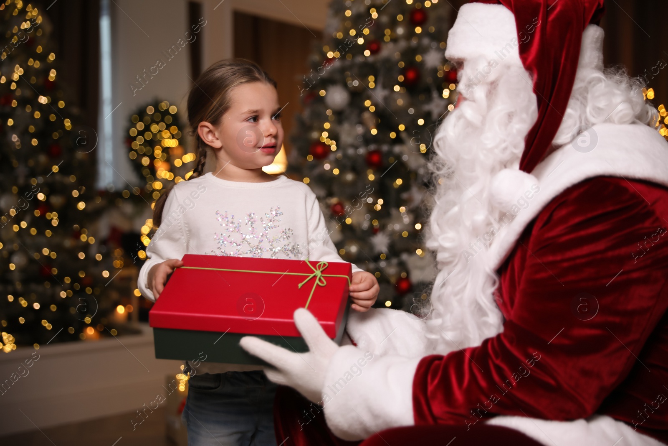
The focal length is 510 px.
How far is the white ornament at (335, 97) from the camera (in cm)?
347.1
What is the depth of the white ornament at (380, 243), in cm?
339.1
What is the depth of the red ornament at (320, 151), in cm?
357.8
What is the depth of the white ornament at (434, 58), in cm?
332.6
